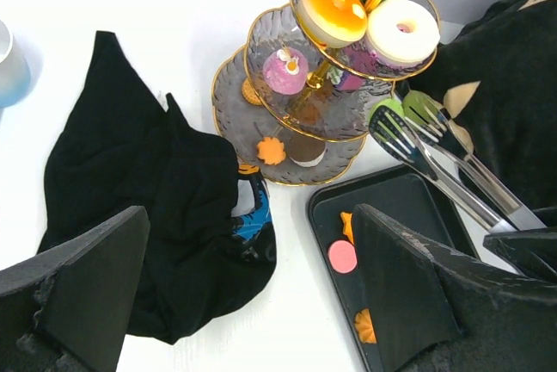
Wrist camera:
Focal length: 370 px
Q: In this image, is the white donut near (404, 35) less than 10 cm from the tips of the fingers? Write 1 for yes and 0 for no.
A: 0
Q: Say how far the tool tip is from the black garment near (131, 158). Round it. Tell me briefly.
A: Estimated at 34 cm.
